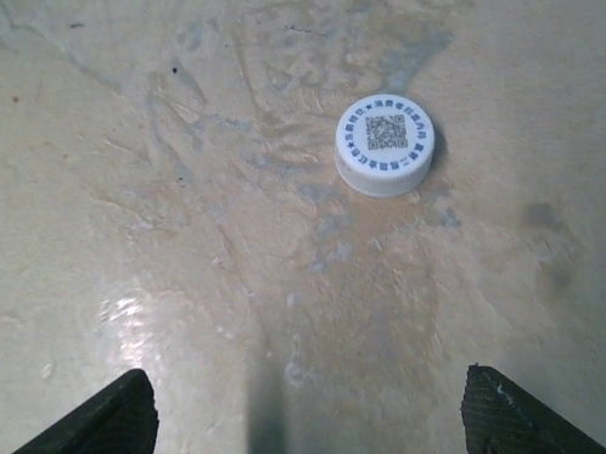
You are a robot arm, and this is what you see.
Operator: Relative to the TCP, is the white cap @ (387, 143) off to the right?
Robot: Yes.
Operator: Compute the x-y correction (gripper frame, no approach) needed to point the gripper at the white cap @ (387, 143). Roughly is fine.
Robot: 2 cm to the right, 3 cm up.
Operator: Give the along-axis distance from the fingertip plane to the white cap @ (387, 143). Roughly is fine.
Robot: 7 cm.
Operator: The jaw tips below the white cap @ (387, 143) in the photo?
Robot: Yes.
